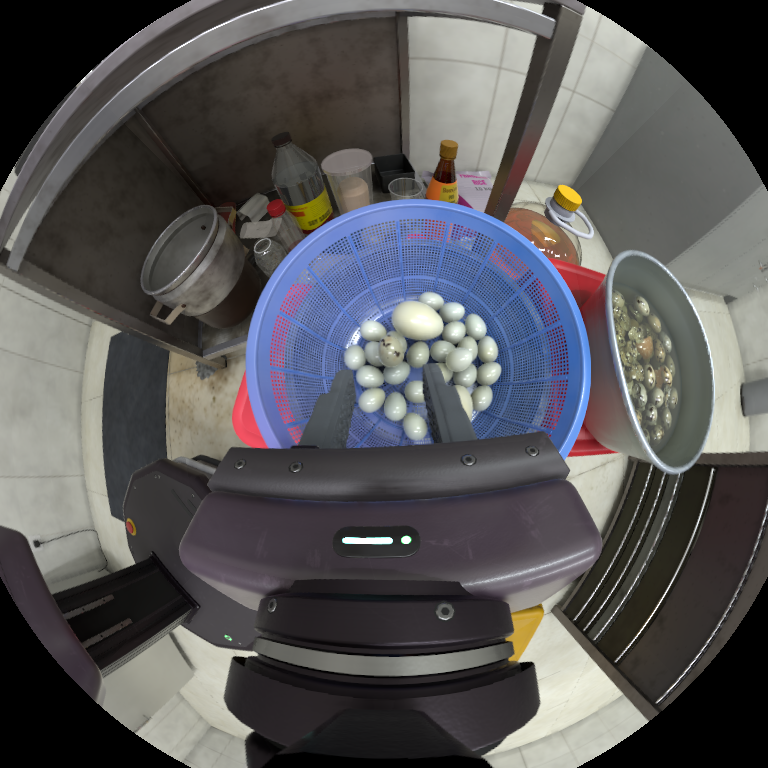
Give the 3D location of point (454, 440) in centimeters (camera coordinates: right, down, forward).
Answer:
(2.7, 2.1, 9.4)

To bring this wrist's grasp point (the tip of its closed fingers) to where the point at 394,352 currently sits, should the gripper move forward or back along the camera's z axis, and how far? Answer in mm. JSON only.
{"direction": "forward", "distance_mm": 77}

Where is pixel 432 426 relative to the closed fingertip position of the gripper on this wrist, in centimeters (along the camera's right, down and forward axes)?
(2.1, 2.3, -4.2)

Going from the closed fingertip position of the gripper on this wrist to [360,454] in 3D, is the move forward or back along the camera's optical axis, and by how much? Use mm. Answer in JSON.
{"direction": "back", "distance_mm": 89}

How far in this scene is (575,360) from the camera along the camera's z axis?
0.576ft

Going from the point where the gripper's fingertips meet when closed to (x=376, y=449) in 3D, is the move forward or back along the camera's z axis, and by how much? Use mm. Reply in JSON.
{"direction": "back", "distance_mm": 87}

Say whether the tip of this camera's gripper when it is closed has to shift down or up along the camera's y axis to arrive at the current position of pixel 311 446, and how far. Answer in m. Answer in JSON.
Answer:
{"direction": "down", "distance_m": 0.026}

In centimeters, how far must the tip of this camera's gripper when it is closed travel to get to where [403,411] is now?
9.7

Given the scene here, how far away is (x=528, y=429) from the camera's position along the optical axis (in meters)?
0.199

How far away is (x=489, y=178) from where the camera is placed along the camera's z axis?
0.730m

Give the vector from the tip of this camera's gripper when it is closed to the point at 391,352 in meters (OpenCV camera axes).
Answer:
(0.004, -0.027, 0.077)

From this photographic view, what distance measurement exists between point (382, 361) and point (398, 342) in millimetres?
24

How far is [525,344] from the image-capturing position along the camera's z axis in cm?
23.3

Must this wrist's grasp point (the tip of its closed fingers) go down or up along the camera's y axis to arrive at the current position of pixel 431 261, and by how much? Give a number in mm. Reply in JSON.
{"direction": "up", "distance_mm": 130}

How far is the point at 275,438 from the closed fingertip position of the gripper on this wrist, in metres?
0.091

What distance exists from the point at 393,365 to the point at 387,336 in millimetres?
28

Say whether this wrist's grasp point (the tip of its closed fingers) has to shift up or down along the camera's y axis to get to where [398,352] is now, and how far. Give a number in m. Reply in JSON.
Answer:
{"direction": "up", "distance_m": 0.027}

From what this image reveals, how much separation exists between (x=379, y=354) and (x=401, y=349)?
22mm

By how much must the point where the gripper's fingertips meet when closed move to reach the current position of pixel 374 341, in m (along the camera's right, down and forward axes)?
(-0.013, -0.044, 0.116)

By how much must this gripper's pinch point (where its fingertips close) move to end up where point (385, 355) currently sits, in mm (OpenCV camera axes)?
(-1, -25, 78)
